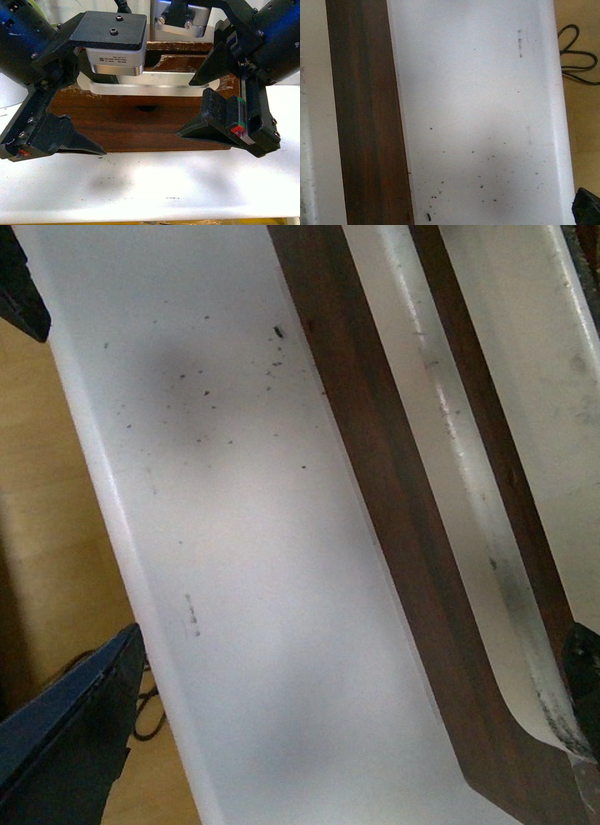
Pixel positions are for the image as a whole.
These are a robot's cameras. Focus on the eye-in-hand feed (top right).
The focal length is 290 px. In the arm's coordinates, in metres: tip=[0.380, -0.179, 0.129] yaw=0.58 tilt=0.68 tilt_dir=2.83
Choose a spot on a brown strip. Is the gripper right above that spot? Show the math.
Brown strip: at (365, 145)
Where the gripper would land: (512, 164)
Error right in the picture ~ -0.082 m
Error up in the picture ~ 0.013 m
Picture right, in the arm's axes = (cos(yaw), sin(yaw)) = (cos(0.58), sin(0.58)) = (0.836, 0.548)
Picture up, in the arm's axes = (-sin(yaw), cos(yaw)) = (-0.548, 0.836)
Move = error right * picture right + error up * picture up = -0.082 * (0.836, 0.548) + 0.013 * (-0.548, 0.836) = (-0.076, -0.034) m
Goal = tip + move = (0.380, -0.179) + (-0.076, -0.034) = (0.304, -0.213) m
Distance to move = sqrt((-0.076)**2 + (-0.034)**2) = 0.083 m
Lined up (within 0.02 m)? 0.083 >= 0.02, so no
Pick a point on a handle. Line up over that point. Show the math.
Handle: at (317, 145)
Where the gripper would land: (512, 164)
Error right in the picture ~ -0.029 m
Error up in the picture ~ 0.016 m
Picture right, in the arm's axes = (cos(yaw), sin(yaw)) = (cos(0.58), sin(0.58)) = (0.836, 0.548)
Picture up, in the arm's axes = (-sin(yaw), cos(yaw)) = (-0.548, 0.836)
Move = error right * picture right + error up * picture up = -0.029 * (0.836, 0.548) + 0.016 * (-0.548, 0.836) = (-0.033, -0.003) m
Goal = tip + move = (0.380, -0.179) + (-0.033, -0.003) = (0.347, -0.182) m
Distance to move = sqrt((-0.033)**2 + (-0.003)**2) = 0.033 m
Already lined up (within 0.02 m)? 0.033 >= 0.02, so no
